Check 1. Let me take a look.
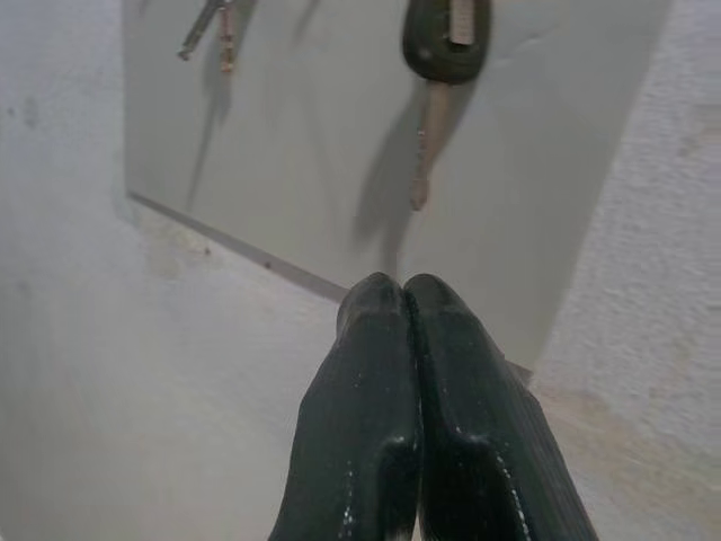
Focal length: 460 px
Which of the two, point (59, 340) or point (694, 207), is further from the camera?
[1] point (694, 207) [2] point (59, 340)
2
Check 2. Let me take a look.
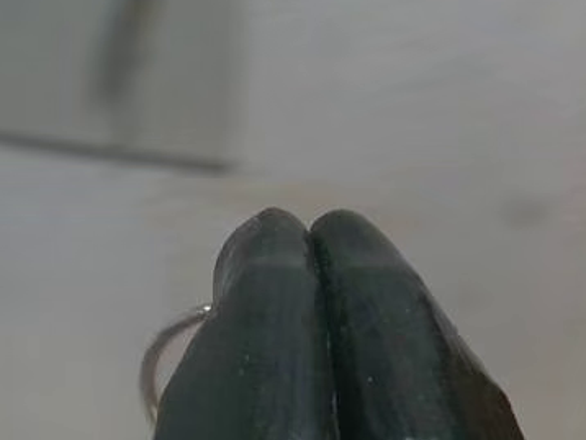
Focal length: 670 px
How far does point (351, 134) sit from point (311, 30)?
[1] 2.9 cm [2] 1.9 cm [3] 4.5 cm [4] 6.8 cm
4
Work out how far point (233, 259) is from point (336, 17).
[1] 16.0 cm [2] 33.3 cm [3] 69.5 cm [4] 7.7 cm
2
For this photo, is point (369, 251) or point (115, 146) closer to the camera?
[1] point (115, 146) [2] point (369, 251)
2
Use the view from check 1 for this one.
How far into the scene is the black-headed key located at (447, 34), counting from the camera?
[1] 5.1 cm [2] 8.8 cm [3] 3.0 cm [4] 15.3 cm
4
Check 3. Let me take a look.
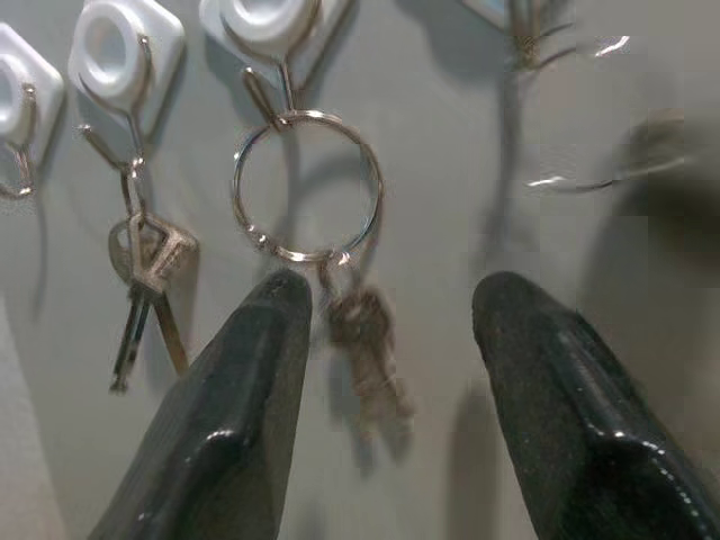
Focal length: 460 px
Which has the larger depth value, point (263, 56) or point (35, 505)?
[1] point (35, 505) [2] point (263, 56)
1
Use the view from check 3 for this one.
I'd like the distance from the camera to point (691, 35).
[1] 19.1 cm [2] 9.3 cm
2
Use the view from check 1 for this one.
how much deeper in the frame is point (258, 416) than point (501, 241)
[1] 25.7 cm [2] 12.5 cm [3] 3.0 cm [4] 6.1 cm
2
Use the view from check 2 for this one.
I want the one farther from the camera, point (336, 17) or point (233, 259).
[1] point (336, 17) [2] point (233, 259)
1
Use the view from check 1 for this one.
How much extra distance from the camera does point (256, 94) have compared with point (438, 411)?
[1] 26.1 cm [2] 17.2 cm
2
